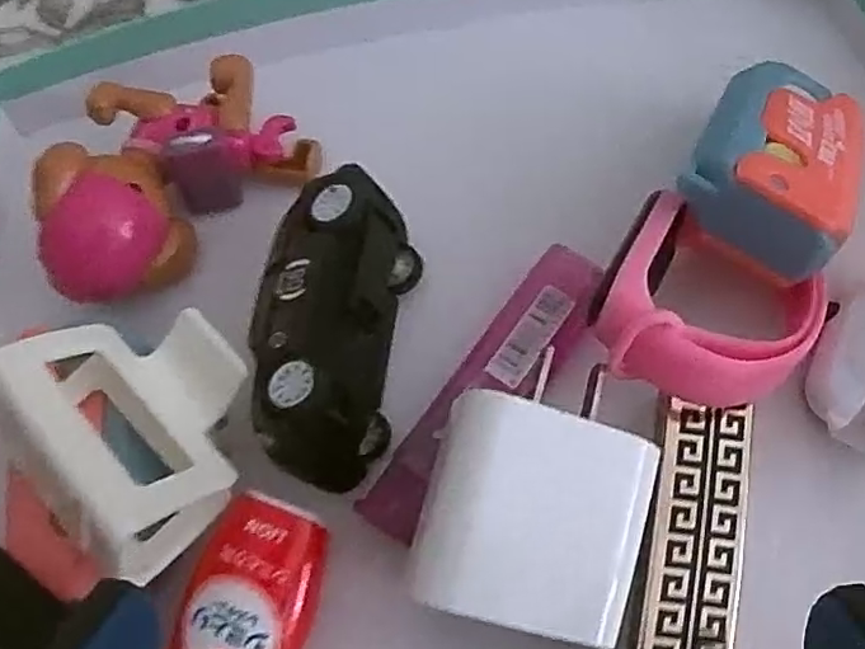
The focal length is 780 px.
**Question:** After flipping this image so left swaps with right, is the gold-patterned bar at (691, 582) on the left or right?
**Answer:** Left

**Question:** Treating the picture as a map oriented with north at the top, which is further south: the black toy car at (329, 328) or the blue-and-orange tape measure at (780, 175)?
**Answer:** The black toy car

**Question:** Reading the photo as a north-up map, which of the white charger plug at (539, 518) or the black toy car at (329, 328) would you reach first when walking in from its southern edge?
**Answer:** The white charger plug

**Question:** Placing cropped thumbnails of the blue-and-orange tape measure at (780, 175) and the black toy car at (329, 328) side by side in their original left-to-right order, which would be at the left end, the blue-and-orange tape measure at (780, 175) or the black toy car at (329, 328)?
**Answer:** The black toy car

**Question:** To give the gold-patterned bar at (691, 582) more sideways clearance from the white charger plug at (539, 518), which way should the gold-patterned bar at (691, 582) be slid in the image, left or right?
**Answer:** Right

**Question:** If this image were mirrored left-to-right, would the blue-and-orange tape measure at (780, 175) then be to the right or left of the white charger plug at (539, 518)?
**Answer:** Left

